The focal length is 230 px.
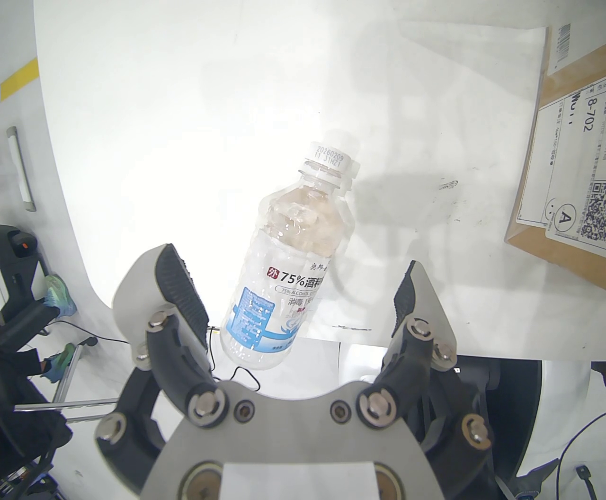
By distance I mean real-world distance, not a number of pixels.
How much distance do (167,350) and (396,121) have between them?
19.2cm

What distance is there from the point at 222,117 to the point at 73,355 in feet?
6.115

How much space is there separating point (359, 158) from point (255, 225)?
0.351ft

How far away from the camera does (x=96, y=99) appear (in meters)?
0.221

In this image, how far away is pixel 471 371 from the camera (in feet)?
1.759

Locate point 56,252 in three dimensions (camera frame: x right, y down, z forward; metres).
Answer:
(-1.397, 0.000, 1.233)

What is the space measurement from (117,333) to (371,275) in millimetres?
1627

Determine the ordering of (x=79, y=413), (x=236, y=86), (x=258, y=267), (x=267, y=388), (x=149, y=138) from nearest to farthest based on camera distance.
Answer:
1. (x=258, y=267)
2. (x=236, y=86)
3. (x=149, y=138)
4. (x=267, y=388)
5. (x=79, y=413)

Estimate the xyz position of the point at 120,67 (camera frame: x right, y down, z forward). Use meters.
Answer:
(-0.172, -0.182, 0.204)

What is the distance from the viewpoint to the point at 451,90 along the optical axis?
0.145m

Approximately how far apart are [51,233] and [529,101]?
1.879m

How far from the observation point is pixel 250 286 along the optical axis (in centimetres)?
15.8

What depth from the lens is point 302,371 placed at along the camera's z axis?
100.5cm

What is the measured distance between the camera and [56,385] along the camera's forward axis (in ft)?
4.430

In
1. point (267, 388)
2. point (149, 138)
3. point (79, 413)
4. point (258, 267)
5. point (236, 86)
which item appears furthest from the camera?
point (79, 413)

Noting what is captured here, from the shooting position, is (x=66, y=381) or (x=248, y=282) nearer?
(x=248, y=282)

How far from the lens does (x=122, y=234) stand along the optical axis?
0.264 m

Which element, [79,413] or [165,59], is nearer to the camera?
[165,59]

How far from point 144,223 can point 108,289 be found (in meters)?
0.131

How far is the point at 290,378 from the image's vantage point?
1031 millimetres

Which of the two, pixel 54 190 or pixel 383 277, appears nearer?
pixel 383 277

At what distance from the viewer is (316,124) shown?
0.175 metres

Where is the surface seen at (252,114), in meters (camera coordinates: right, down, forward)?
(-0.035, -0.115, 0.185)
